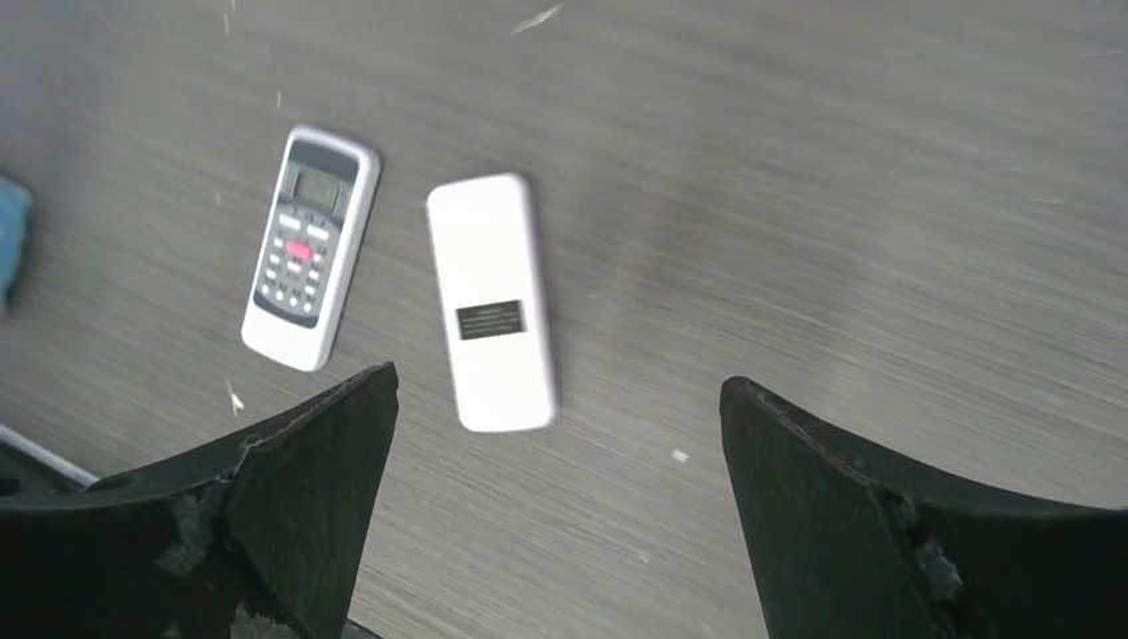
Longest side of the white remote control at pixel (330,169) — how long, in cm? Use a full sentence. At its longest, the white remote control at pixel (330,169) measures roughly 13.2 cm.
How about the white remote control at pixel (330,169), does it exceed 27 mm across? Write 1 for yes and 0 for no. 1
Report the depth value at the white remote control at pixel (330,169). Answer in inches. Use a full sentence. From where the picture was taken, the white remote control at pixel (330,169) is about 12.3 in away.
